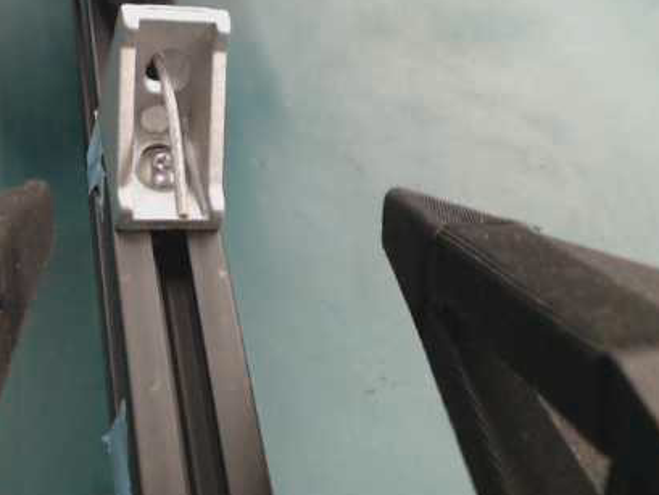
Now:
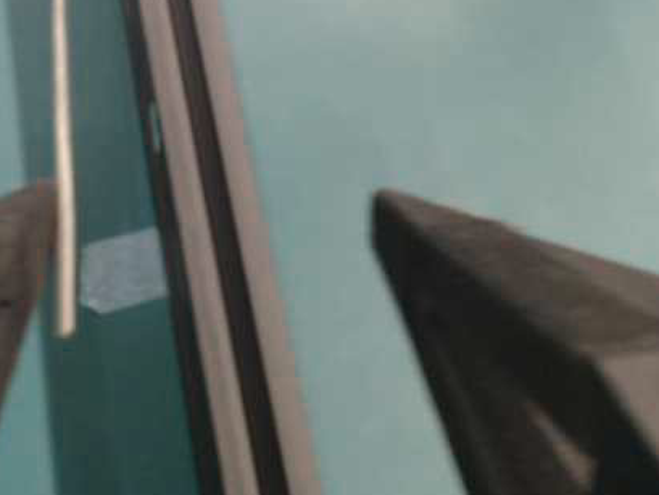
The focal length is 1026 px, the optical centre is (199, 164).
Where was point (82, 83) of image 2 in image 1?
out of view
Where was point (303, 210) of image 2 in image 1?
out of view
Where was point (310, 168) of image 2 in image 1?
out of view
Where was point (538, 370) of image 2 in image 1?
on the gripper
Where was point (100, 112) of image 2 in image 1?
out of view
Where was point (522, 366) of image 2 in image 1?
on the gripper
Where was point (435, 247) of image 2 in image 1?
on the gripper
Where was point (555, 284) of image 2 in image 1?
on the gripper
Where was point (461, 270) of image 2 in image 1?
on the gripper
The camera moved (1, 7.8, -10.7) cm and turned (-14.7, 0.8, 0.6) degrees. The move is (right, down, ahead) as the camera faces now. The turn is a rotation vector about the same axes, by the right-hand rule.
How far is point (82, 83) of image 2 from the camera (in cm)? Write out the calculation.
Match in image 1: out of view, so can't triangulate
Depth ≈ 27.3 cm
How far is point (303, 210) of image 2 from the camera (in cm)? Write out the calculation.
Match in image 1: out of view, so can't triangulate
Depth ≈ 26.8 cm
